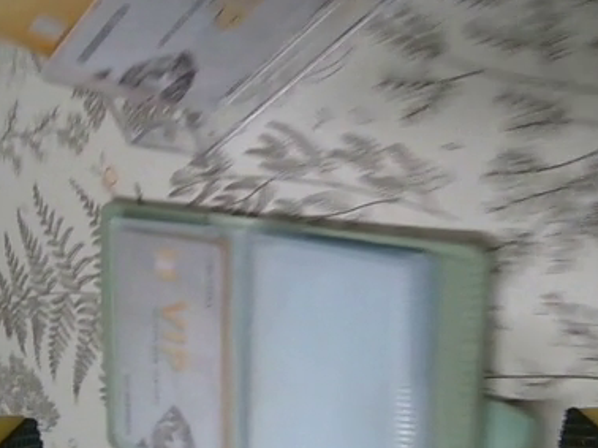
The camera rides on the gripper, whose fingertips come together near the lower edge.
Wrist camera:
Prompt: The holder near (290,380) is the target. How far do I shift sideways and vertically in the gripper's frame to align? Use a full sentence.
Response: The in-plane displacement from the gripper axis to the holder near (290,380) amounts to 2 mm to the left and 61 mm down.

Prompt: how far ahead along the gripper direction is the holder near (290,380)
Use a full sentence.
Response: The gripper's remaining advance to be level with the holder near (290,380) is 85 mm.

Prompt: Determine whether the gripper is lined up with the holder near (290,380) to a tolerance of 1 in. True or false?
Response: False

